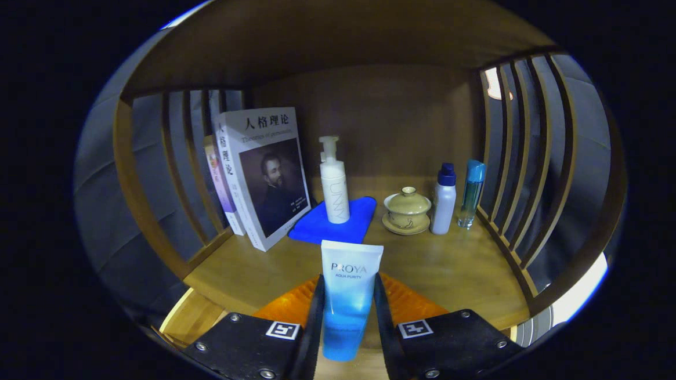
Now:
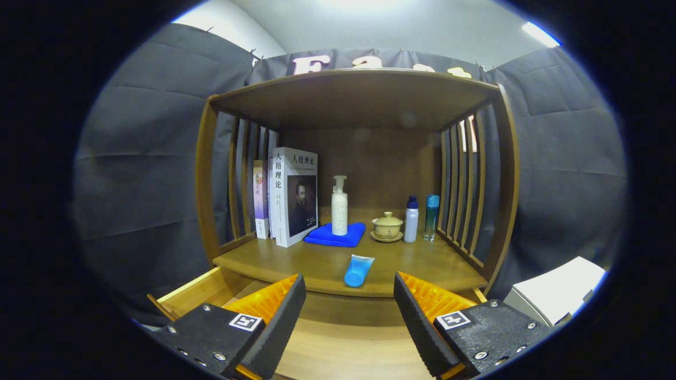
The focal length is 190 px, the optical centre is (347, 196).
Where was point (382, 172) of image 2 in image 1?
[396, 125]
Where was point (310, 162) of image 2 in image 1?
[282, 122]
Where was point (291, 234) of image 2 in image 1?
[267, 232]
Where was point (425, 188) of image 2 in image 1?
[461, 149]
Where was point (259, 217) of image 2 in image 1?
[227, 210]
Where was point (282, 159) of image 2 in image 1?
[225, 131]
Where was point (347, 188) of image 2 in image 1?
[347, 150]
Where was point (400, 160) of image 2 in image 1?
[422, 107]
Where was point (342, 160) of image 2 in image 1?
[335, 113]
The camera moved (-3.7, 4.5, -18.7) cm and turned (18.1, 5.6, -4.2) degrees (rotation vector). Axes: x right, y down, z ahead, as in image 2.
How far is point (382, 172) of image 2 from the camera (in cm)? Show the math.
Same point in image 1: (396, 125)
Lens distortion: too large to triangulate
Estimated depth ≈ 58.1 cm
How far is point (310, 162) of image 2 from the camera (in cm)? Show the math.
Same point in image 1: (282, 122)
Lens distortion: too large to triangulate
Estimated depth ≈ 51.6 cm
